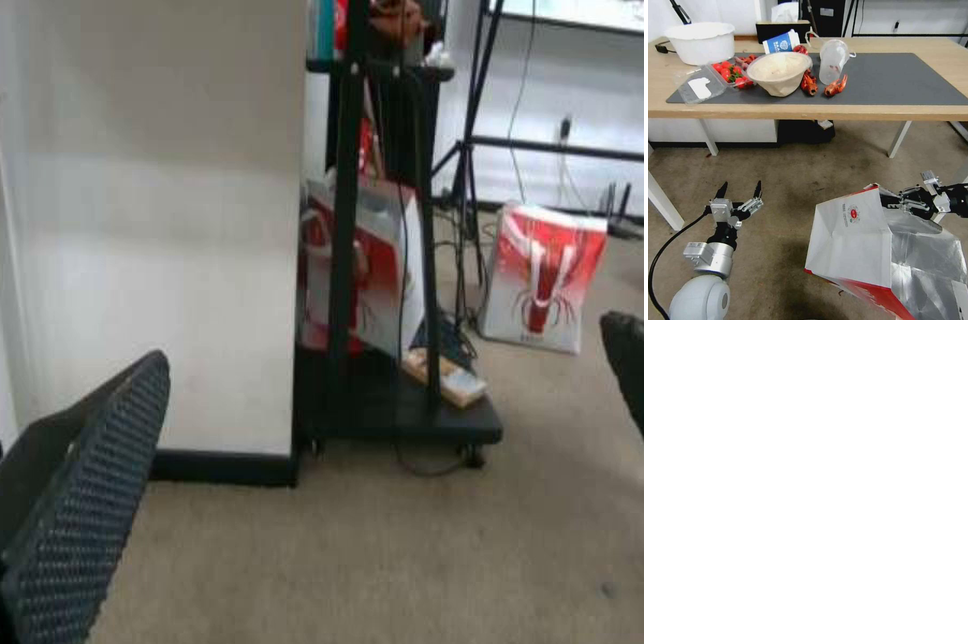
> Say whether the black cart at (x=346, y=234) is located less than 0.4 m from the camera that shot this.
nope
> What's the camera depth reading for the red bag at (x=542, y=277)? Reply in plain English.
Around 1.430 m.
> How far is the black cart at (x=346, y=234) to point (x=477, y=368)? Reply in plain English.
Just about 0.602 m.
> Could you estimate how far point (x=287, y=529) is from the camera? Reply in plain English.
About 0.876 m from the camera.
